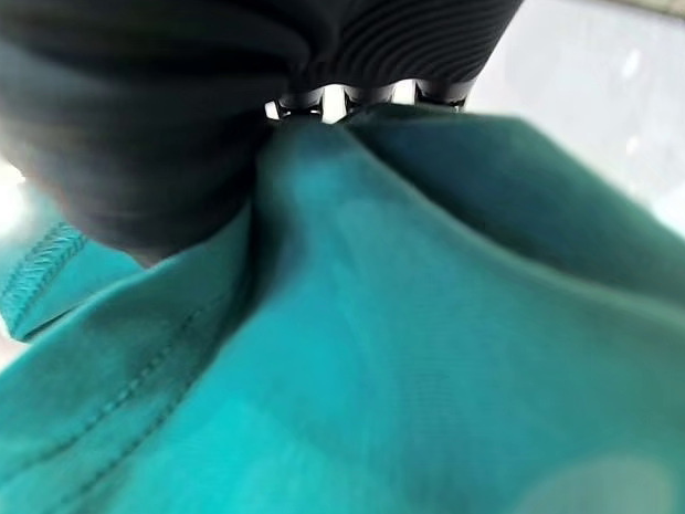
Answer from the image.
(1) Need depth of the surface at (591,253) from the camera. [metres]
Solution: ~0.067 metres.
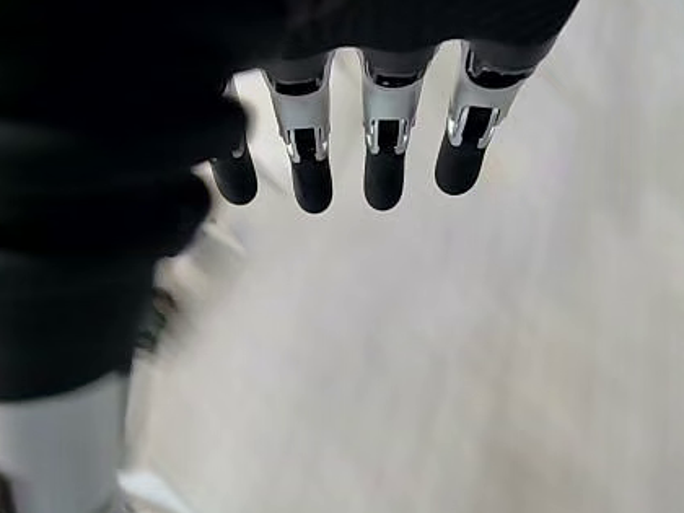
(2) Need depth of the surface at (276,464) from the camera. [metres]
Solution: ~0.877 metres.
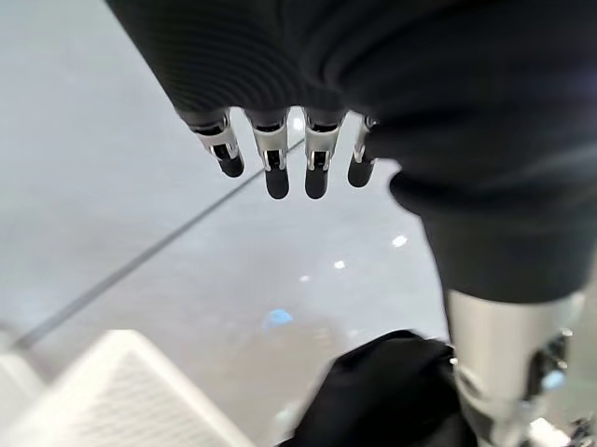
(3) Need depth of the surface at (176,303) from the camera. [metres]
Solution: ~0.453 metres.
